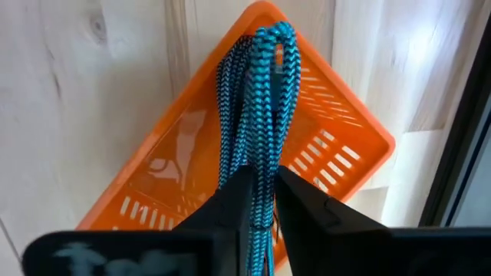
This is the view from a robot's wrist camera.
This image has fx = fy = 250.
**Where does the orange basket @ (x=322, y=131) sit, left or right, with respect to the gripper? Answer in a sentence.**
It's right for the orange basket @ (x=322, y=131).

**gripper pushed 0.15 m where it points... still short of the orange basket @ (x=322, y=131)?**
no

